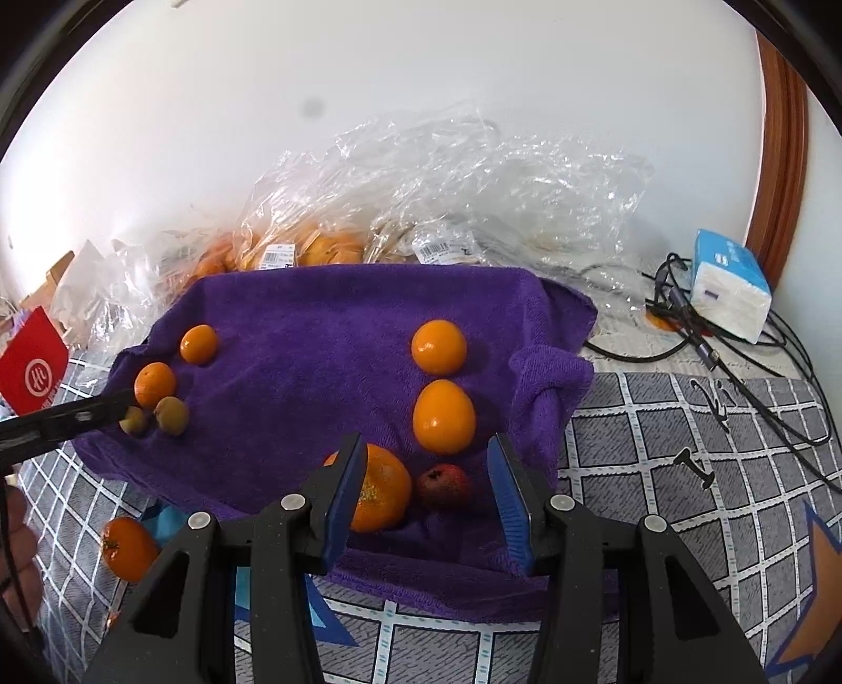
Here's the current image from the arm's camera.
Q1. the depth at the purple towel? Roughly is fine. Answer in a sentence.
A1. From where the picture was taken, the purple towel is about 236 millimeters away.

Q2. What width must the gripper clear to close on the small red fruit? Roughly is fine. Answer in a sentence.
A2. The estimated width of the small red fruit is 23 millimeters.

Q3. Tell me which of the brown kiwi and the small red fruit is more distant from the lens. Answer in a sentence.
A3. Comparing the small red fruit and the brown kiwi, the more distant object is the brown kiwi.

